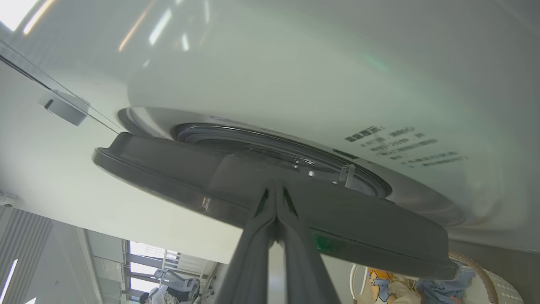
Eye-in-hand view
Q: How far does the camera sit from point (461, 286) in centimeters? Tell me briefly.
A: Looking through the camera, point (461, 286) is about 37.2 cm away.
